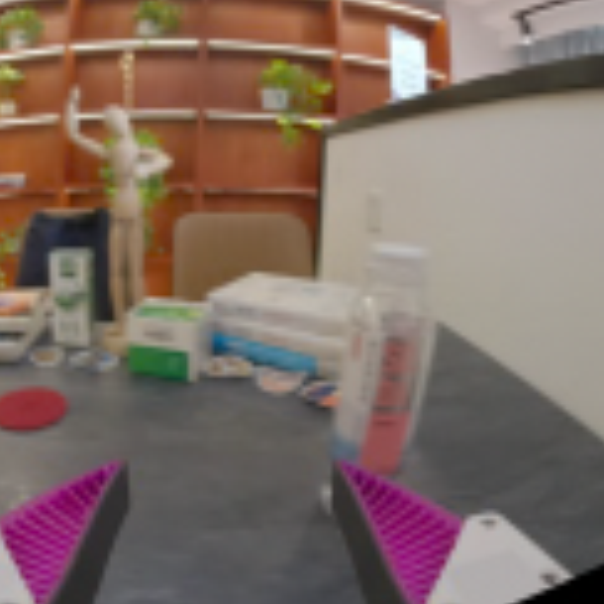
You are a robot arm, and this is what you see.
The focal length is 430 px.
In camera coordinates, pixel <81, 492> has a depth of 0.3 feet.
As for pixel <165, 76> and pixel <368, 146>, the farther away is pixel <165, 76>.
When pixel <185, 235> and pixel <245, 151> are compared by camera distance, the farther is pixel <245, 151>.
The actual distance between pixel <245, 151> and pixel <185, 235> is close to 4.8 feet.
Along the camera's viewing axis, pixel <2, 250> is 6.7 feet out.
